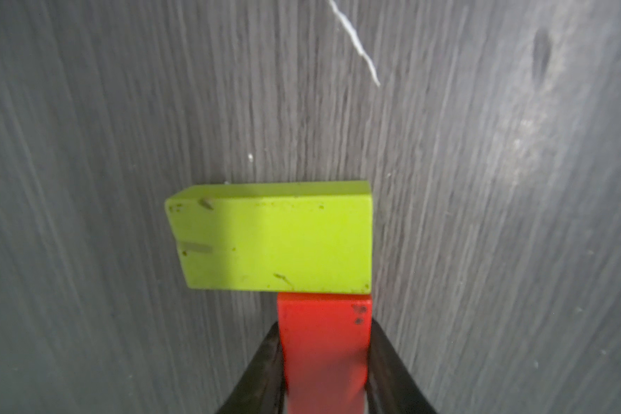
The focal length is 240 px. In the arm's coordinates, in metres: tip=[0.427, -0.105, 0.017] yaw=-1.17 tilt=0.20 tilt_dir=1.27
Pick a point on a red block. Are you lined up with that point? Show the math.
Red block: pixel (325, 347)
Where the gripper would land: (321, 336)
Offset right in the image ≈ 0.003 m
Offset up in the image ≈ 0.011 m (measured parallel to the ground, though from here the point appears below the landing spot)
Image right, in the arm's axes = (cos(yaw), sin(yaw)) = (cos(-1.17), sin(-1.17)) = (0.390, -0.921)
Image up, in the arm's axes = (-sin(yaw), cos(yaw)) = (0.921, 0.390)
Move = offset right · image right + offset up · image up = 0.003 · (0.390, -0.921) + 0.011 · (0.921, 0.390) = (0.011, 0.002) m
Goal = tip + move = (0.427, -0.105) + (0.011, 0.002) = (0.438, -0.103) m
Distance to move = √(0.011² + 0.002²) = 0.011 m
Lined up (within 0.02 m)? 0.011 < 0.02, so yes
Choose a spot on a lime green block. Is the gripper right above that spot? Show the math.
Lime green block: pixel (270, 237)
Where the gripper would land: (321, 336)
Offset right in the image ≈ -0.012 m
Offset up in the image ≈ 0.048 m
Image right, in the arm's axes = (cos(yaw), sin(yaw)) = (cos(-1.17), sin(-1.17)) = (0.390, -0.921)
Image up, in the arm's axes = (-sin(yaw), cos(yaw)) = (0.921, 0.390)
Move = offset right · image right + offset up · image up = -0.012 · (0.390, -0.921) + 0.048 · (0.921, 0.390) = (0.040, 0.030) m
Goal = tip + move = (0.427, -0.105) + (0.040, 0.030) = (0.467, -0.075) m
Distance to move = √(0.040² + 0.030²) = 0.050 m
Lined up (within 0.02 m)? 0.050 ≥ 0.02, so no
